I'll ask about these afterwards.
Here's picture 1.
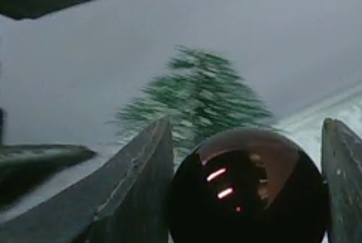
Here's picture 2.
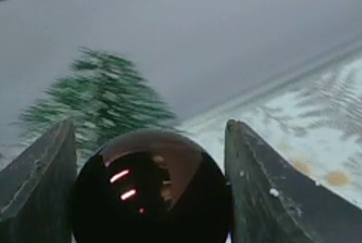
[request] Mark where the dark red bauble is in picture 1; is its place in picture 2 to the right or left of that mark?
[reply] Left.
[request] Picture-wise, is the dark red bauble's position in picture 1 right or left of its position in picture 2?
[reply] Right.
